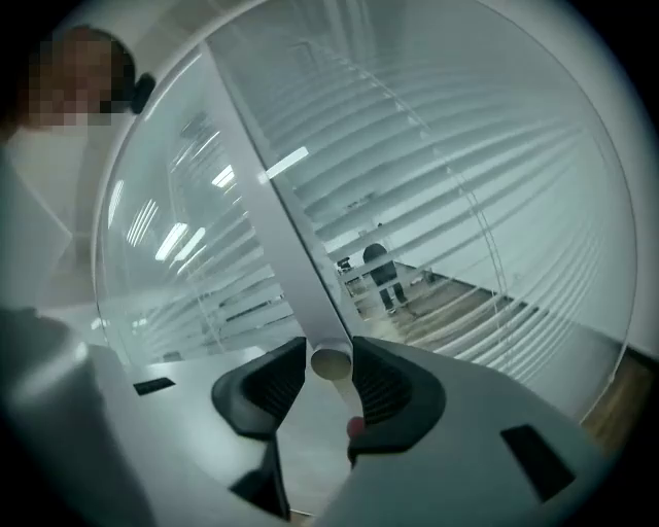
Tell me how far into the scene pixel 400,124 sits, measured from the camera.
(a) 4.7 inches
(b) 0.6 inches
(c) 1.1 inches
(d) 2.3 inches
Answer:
a
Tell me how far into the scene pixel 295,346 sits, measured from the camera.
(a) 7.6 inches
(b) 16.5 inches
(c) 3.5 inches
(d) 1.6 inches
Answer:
c
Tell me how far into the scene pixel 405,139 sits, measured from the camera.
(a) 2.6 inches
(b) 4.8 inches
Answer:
b
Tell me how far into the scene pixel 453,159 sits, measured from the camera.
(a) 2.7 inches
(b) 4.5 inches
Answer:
b
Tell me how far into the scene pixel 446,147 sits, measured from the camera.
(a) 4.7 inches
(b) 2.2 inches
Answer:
a
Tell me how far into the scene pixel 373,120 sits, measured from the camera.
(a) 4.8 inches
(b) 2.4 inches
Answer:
a
